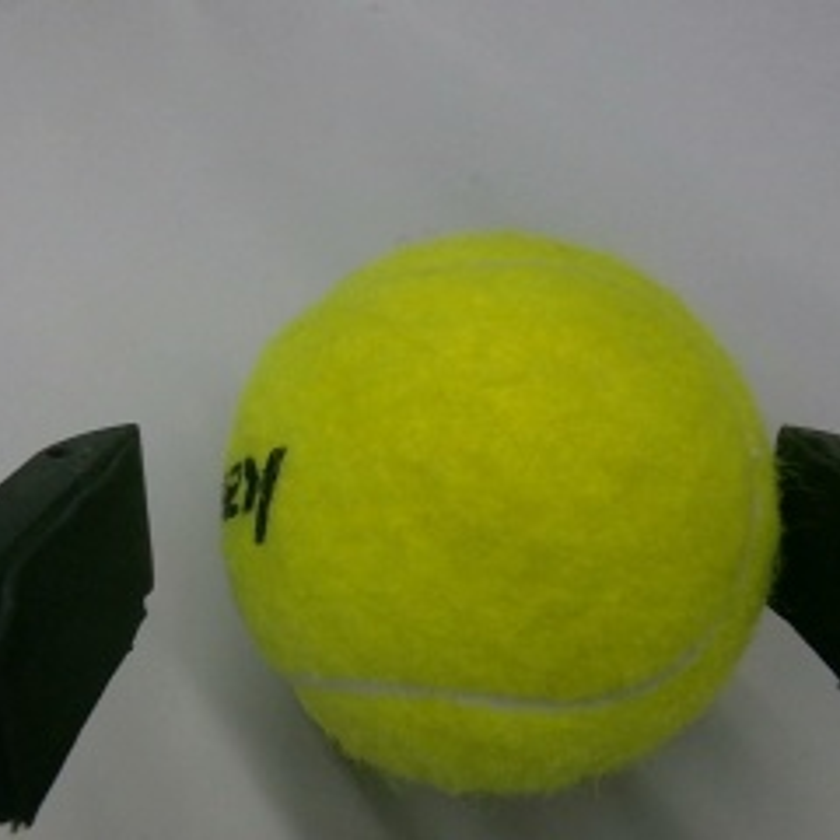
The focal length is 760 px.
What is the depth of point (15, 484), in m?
0.076
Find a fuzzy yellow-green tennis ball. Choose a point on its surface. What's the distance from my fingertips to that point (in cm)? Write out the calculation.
Where the fingertips would meet: at (450, 463), depth ≈ 11.2 cm
Fuzzy yellow-green tennis ball: at (502, 498), depth ≈ 6.5 cm
Forward = object depth - fingertip depth = 6.5 - 11.2 = -4.7 cm
Right of the fingertips ≈ 0.1 cm
Down from the fingertips ≈ 0.0 cm
Distance = √(forward² + right² + down²) = √((-4.7)² + 0.1² + 0.0²) = 4.7 cm
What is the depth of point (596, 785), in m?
0.114
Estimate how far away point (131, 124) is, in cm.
16.2
